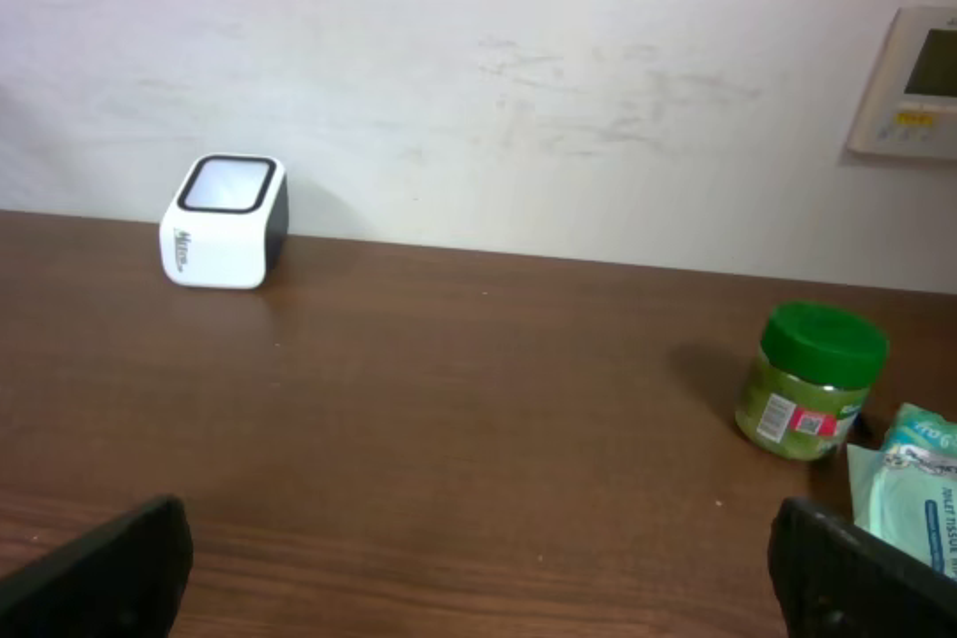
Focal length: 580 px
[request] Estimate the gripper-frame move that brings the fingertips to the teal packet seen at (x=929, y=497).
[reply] right by 232 mm, down by 133 mm, forward by 156 mm
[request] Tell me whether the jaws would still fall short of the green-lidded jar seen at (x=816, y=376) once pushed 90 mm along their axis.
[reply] yep
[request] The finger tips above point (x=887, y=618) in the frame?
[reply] yep
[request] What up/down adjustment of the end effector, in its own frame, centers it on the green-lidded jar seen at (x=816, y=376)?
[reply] down by 103 mm
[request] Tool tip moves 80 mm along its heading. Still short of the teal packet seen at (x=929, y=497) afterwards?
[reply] yep
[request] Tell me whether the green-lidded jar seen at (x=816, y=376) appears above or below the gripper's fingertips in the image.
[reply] above
